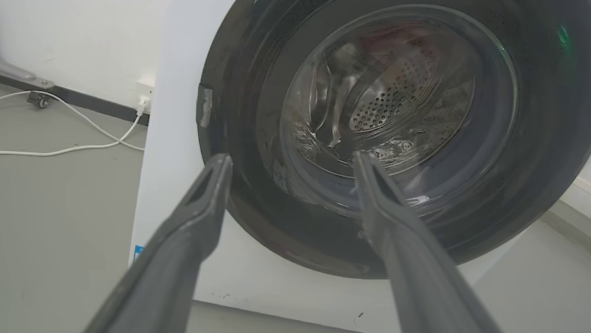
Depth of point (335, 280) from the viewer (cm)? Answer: About 59.7 cm.
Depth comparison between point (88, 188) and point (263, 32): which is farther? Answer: Point (88, 188).
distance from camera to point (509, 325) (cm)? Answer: About 85.5 cm.
